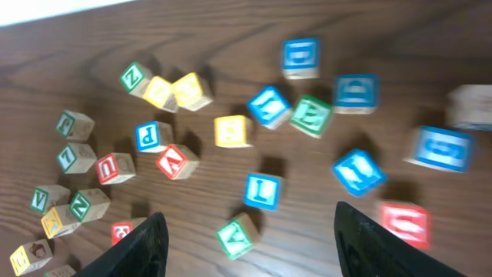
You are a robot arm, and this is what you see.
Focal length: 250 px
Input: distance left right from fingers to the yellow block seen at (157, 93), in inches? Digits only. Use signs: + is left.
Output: 3.9
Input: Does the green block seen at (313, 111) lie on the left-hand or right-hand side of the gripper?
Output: right
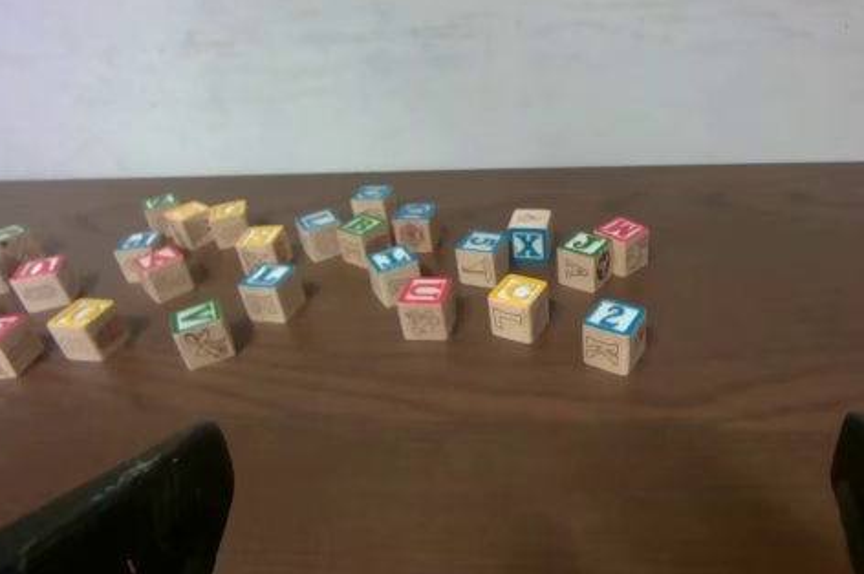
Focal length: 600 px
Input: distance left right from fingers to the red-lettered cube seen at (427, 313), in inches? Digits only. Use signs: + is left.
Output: 2.4
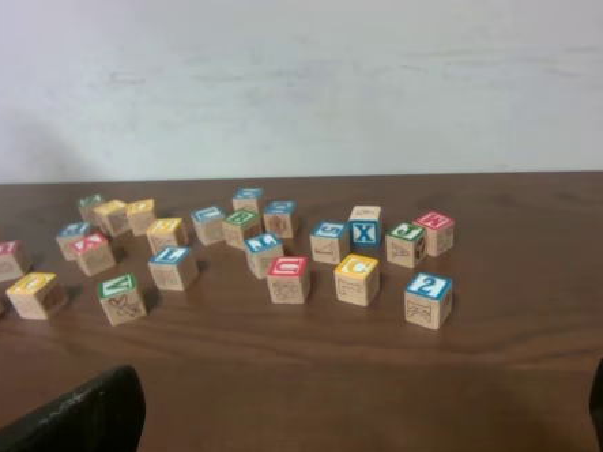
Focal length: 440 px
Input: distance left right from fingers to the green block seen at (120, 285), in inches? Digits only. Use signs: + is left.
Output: 8.1
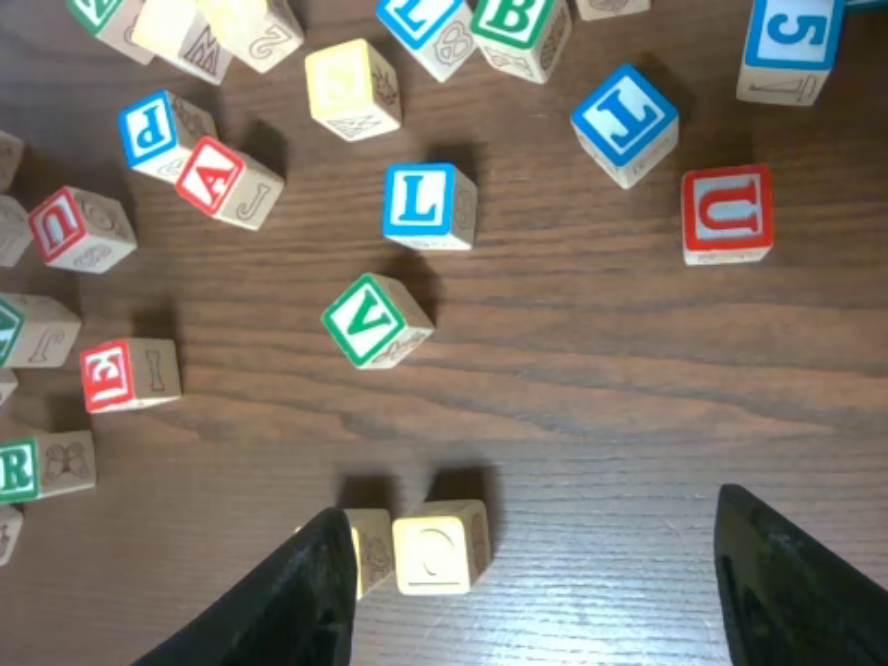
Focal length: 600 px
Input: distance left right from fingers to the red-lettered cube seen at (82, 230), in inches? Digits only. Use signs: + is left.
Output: 8.4
